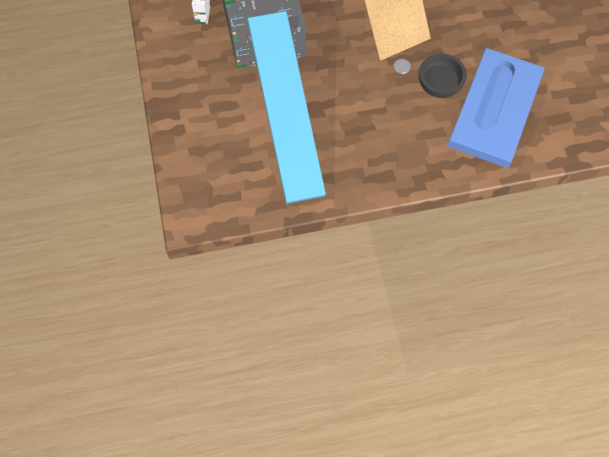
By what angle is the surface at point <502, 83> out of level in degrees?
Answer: 0°.
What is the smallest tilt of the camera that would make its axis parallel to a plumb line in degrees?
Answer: 23°.
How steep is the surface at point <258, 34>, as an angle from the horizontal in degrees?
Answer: 17°.
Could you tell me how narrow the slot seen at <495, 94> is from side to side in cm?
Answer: 2.5 centimetres.
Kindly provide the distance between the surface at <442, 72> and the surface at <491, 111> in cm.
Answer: 7.8 centimetres.
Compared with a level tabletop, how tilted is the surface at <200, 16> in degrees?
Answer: 90°.
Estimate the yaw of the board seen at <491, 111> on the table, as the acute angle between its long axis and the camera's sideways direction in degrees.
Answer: 67°.
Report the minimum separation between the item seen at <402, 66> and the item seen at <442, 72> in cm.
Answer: 1.4 centimetres.
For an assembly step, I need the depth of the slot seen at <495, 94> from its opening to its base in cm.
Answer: 1.1 centimetres.
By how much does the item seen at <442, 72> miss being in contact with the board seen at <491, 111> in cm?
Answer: 0.8 centimetres.
